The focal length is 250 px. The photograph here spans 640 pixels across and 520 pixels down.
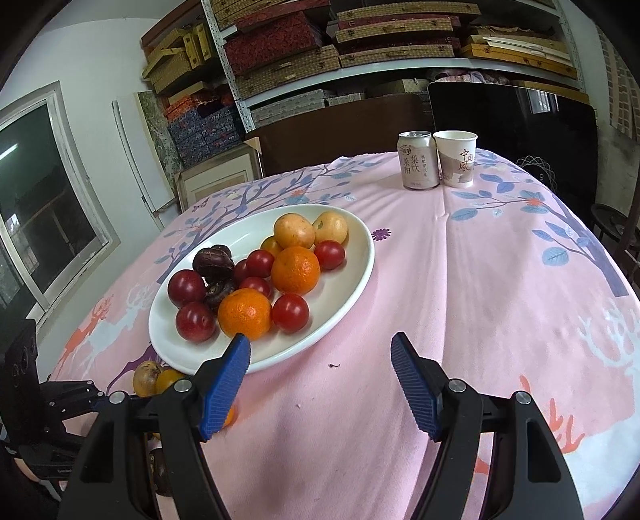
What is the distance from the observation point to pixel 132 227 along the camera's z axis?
3.743 ft

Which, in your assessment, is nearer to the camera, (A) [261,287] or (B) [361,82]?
(A) [261,287]

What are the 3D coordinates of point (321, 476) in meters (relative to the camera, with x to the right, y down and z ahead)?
(0.001, 0.125, 0.103)

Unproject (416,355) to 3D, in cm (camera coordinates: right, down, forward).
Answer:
(3.9, 3.8, 9.0)

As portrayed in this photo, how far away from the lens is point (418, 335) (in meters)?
0.167

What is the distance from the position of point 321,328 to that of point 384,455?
9.2cm

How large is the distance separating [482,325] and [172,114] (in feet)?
6.118

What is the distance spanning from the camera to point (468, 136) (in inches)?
12.31

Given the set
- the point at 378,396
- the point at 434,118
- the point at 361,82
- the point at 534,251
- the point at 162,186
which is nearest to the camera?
the point at 378,396

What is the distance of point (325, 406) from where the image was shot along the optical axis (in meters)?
0.143

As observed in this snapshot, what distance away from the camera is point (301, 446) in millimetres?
123

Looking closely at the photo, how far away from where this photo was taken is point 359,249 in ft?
0.777

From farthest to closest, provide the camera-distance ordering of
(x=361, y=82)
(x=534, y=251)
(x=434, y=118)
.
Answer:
1. (x=361, y=82)
2. (x=434, y=118)
3. (x=534, y=251)

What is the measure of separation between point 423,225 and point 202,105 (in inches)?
63.70

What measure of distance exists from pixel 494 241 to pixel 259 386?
26.1 cm

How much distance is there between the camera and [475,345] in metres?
0.140

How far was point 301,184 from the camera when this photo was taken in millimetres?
518

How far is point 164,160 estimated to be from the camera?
4.306 ft

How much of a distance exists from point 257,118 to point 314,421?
4.534 ft

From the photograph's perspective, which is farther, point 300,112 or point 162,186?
point 162,186

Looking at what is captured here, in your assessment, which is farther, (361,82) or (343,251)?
(361,82)

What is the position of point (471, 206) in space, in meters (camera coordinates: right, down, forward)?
(0.200, -0.073, 0.279)

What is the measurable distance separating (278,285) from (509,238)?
243 mm
